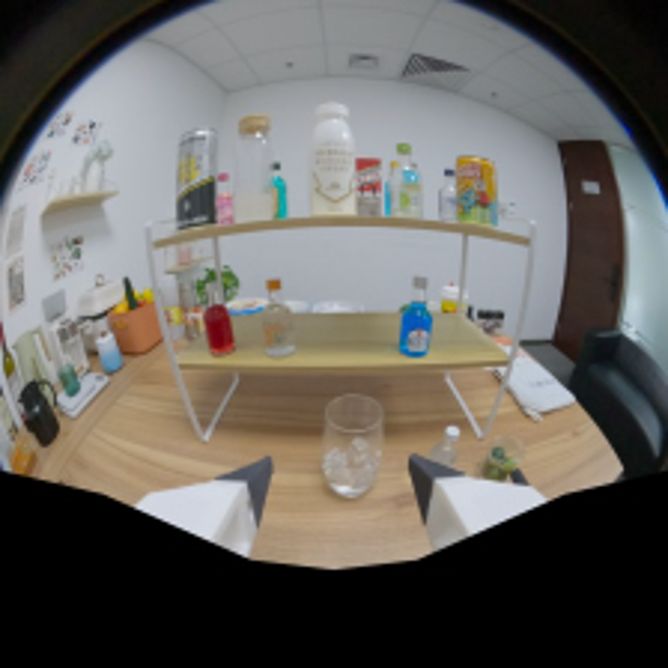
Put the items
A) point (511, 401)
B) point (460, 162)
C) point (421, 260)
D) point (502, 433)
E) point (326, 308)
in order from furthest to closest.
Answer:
point (421, 260) → point (326, 308) → point (511, 401) → point (502, 433) → point (460, 162)

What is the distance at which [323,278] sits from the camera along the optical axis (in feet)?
6.851

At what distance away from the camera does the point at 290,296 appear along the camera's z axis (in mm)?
2153

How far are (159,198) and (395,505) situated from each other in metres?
1.647

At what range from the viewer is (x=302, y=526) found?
255 mm

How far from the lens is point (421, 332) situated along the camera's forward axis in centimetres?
30.7

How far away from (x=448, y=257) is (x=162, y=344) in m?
2.109

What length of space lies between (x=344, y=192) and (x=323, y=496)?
371 mm

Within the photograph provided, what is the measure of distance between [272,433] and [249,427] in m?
0.047

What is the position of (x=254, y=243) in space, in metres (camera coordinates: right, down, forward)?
(-0.646, -0.759, 1.968)

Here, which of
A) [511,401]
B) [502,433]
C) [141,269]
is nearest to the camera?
[502,433]

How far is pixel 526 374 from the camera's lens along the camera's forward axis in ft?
1.662

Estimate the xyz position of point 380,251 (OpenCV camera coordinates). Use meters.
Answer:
(0.368, -0.672, 1.992)

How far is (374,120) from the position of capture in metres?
1.536

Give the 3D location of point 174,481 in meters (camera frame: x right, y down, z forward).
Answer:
(-0.242, 0.221, 0.291)

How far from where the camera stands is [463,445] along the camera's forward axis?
1.194 ft

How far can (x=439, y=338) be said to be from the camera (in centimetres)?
37.5

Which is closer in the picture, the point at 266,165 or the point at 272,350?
the point at 266,165

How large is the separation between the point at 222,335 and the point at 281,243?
182.9 cm

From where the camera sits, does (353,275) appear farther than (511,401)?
Yes

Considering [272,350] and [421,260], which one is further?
[421,260]

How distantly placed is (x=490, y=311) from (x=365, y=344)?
0.602 meters

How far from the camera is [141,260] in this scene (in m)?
1.008
